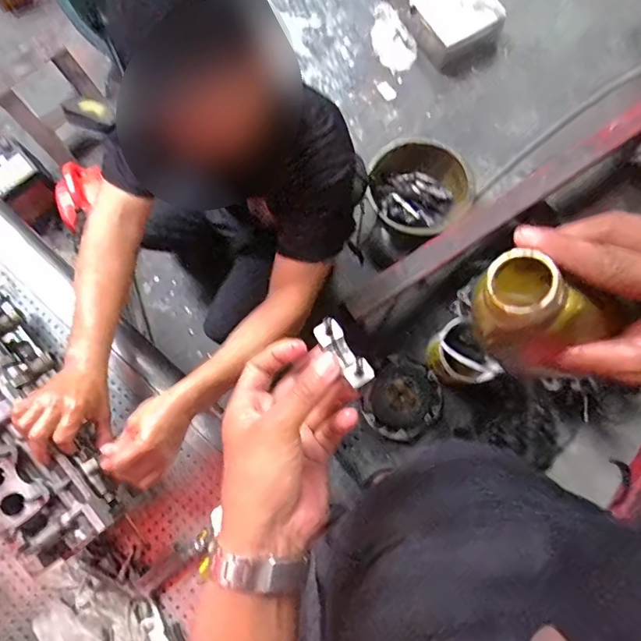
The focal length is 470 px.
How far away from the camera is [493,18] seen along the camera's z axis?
5.234 feet

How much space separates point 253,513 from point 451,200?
146.4 centimetres

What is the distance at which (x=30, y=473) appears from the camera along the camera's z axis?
65.1cm

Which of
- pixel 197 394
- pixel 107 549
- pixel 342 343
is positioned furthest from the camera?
pixel 107 549

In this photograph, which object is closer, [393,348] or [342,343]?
[342,343]

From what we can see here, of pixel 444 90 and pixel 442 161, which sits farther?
pixel 444 90

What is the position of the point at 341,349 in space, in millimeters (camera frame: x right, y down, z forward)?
(14, 20, 323)

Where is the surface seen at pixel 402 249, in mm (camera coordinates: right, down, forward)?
(275, -238, 1577)

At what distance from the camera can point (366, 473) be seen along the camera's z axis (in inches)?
56.63

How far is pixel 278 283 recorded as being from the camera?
78.5cm

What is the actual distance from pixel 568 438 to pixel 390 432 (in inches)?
20.80

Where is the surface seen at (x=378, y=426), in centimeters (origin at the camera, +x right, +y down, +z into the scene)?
(17.9, 32.5, 145.4)

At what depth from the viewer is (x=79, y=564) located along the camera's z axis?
77.9 centimetres

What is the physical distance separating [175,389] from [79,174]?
3.640 feet

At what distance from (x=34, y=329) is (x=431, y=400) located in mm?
1079

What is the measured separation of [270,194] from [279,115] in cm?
14.7

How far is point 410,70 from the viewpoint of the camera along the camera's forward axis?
5.607 feet

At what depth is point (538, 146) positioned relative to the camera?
67.06 inches

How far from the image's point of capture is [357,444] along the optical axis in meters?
1.449

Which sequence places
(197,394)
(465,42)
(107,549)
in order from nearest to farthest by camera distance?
(197,394) < (107,549) < (465,42)

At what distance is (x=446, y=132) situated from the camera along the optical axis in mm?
1718

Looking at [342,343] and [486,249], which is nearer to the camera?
[342,343]

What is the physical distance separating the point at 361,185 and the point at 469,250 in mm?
552
